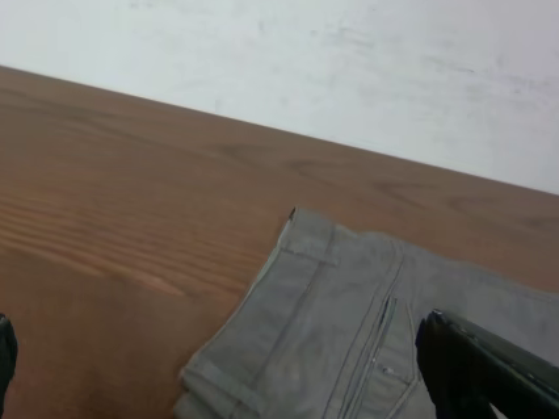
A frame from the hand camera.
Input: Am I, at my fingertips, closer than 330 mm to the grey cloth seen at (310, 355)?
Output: yes
